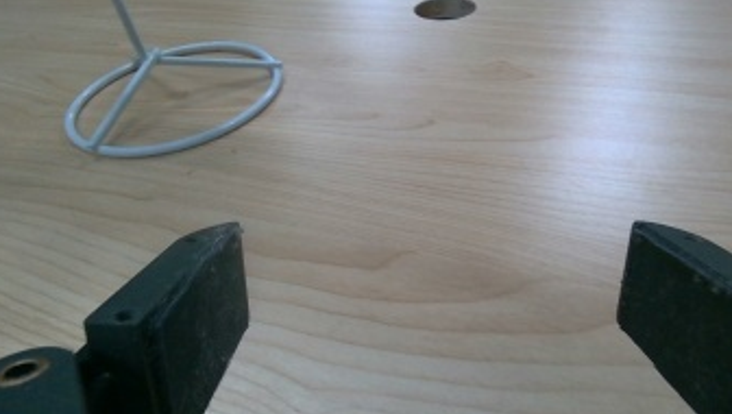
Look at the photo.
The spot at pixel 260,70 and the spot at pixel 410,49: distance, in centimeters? Around 10.5cm, point to point.
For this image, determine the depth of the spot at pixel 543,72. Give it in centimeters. Somewhere near 28.9cm.
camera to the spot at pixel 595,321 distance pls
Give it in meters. The spot at pixel 595,321 sits about 0.160m away.
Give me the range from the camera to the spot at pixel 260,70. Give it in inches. 13.1in from the camera.
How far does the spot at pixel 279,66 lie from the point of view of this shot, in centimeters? Depth: 32.3cm.
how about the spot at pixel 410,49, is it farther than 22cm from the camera Yes
